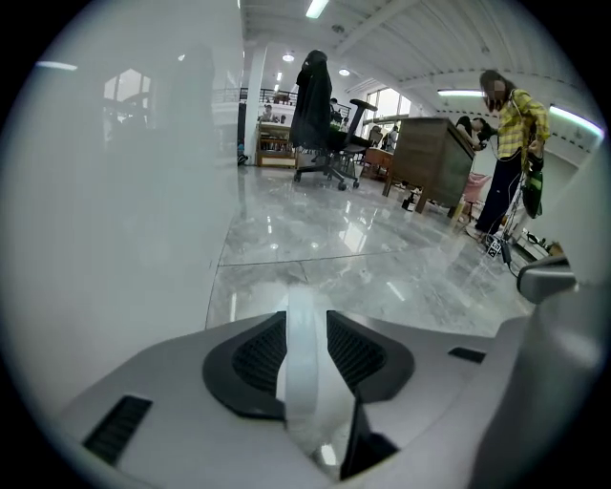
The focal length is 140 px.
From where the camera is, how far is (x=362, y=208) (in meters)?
0.722

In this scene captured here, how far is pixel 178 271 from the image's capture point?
4.67 inches

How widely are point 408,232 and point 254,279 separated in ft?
2.015

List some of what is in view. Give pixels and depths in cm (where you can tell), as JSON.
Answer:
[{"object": "black office chair", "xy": [320, 116], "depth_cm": 78.2}, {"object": "yellow shirt", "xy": [510, 144]}, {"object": "wooden cabinet", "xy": [430, 158], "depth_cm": 76.7}]

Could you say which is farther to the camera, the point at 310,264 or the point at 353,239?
the point at 353,239

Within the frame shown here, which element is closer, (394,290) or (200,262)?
(200,262)

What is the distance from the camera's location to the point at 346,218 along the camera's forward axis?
21.87 inches

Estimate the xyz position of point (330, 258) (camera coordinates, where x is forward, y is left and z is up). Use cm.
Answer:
(32.4, -5.7, -3.5)

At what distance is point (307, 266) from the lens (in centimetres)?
28.9

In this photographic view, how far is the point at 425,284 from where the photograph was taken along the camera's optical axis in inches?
10.88

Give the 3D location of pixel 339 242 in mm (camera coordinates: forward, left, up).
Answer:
(390, -93, 2)

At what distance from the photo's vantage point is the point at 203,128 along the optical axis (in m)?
0.159

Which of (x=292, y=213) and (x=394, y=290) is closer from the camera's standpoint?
(x=394, y=290)

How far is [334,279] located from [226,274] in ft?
0.664

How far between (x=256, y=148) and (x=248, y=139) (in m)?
0.240

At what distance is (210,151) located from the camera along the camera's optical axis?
0.669 ft

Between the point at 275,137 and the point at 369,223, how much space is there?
282.3cm

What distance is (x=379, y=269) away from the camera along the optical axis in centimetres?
30.7
